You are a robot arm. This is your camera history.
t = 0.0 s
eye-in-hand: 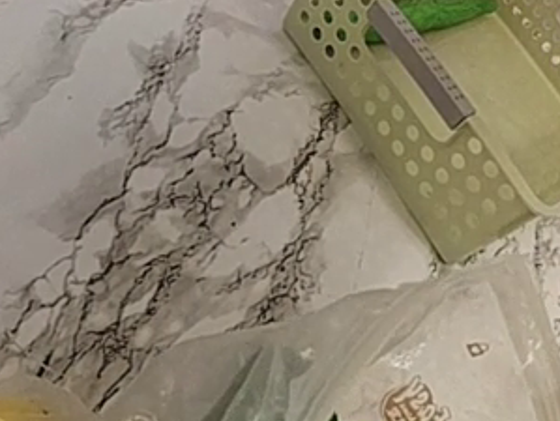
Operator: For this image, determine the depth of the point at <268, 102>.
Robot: roughly 14.4 inches
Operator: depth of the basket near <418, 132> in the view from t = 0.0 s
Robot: roughly 13.6 inches
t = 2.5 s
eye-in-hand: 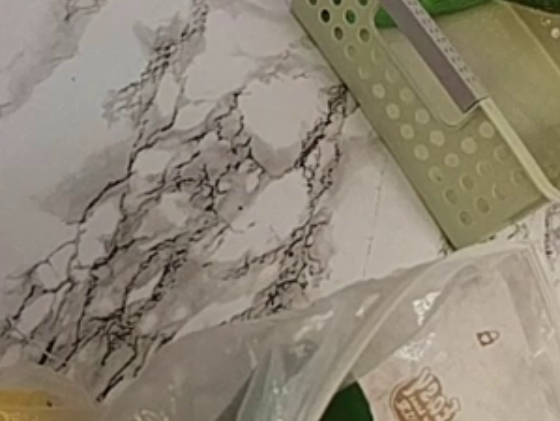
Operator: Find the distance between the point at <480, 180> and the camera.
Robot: roughly 12.7 inches
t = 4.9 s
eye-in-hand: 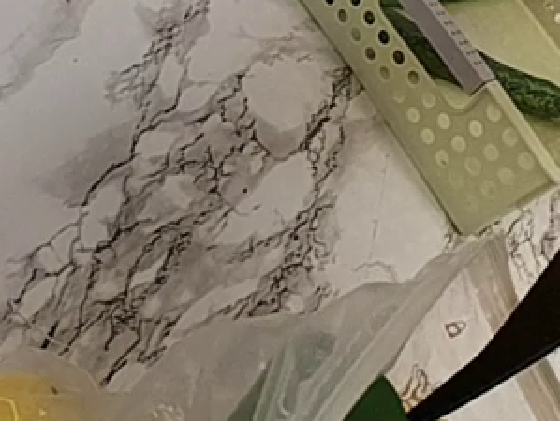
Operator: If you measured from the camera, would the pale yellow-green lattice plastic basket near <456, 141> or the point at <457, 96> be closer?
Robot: the pale yellow-green lattice plastic basket near <456, 141>
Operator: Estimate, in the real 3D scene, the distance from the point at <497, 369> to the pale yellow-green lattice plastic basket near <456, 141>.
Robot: roughly 8.0 inches
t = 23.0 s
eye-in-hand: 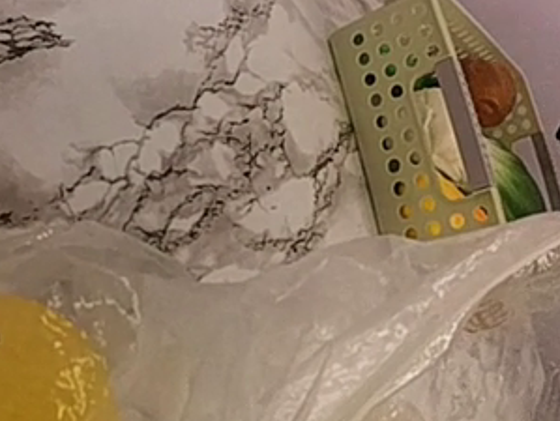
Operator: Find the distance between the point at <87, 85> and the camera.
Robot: roughly 8.8 inches
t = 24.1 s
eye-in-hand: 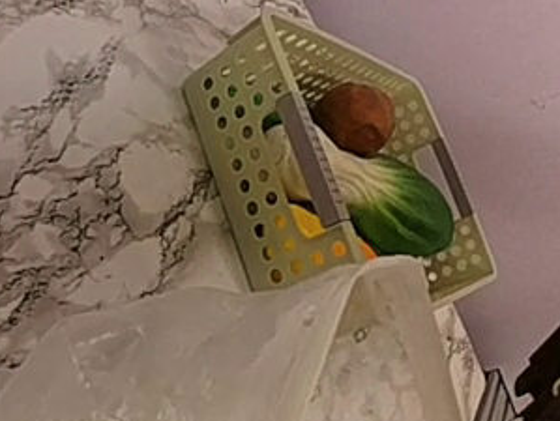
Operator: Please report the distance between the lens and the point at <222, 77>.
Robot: roughly 15.7 inches
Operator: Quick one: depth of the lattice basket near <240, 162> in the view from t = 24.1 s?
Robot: roughly 15.4 inches
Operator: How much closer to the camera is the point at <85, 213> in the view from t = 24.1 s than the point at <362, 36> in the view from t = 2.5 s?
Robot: 2.1 inches
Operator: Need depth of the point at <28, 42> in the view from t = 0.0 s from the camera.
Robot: roughly 12.3 inches
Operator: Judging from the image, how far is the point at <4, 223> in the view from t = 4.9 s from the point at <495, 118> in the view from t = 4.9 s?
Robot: roughly 9.2 inches
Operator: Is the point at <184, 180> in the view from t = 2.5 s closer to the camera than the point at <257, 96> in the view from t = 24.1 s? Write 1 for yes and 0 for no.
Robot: 1
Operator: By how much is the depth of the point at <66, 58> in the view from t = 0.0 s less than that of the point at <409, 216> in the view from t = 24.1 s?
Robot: 7.3 inches
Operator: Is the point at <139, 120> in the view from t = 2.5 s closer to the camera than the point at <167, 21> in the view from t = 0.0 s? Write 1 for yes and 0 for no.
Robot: 1
